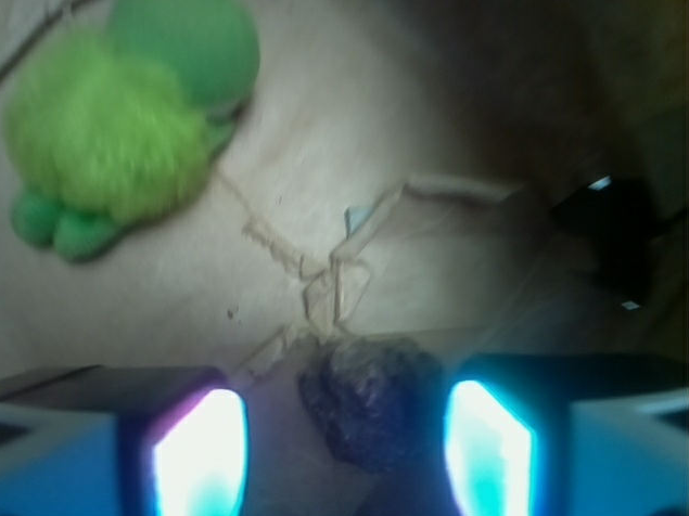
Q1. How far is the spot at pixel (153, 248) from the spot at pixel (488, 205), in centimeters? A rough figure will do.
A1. 10

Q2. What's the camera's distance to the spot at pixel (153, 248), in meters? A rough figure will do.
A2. 0.09

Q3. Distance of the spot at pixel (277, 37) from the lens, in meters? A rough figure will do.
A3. 0.10

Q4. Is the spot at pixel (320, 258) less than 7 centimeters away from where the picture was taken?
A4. No.

